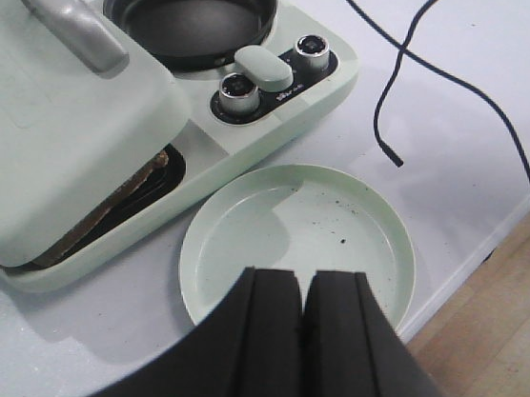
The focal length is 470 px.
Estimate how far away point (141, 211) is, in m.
0.34
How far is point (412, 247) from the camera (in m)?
0.38
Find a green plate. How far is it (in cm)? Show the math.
Position in the image: (303, 219)
Opposite edges: (184, 242), (410, 248)
Apparent size = √((410 − 184)² + (248 − 242)²) = 226 px
True size ≈ 18.2 cm
Distance from the camera = focal length × true size ÷ apparent size = 470 × 18.2 ÷ 226 = 37.8 cm
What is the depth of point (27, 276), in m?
0.31
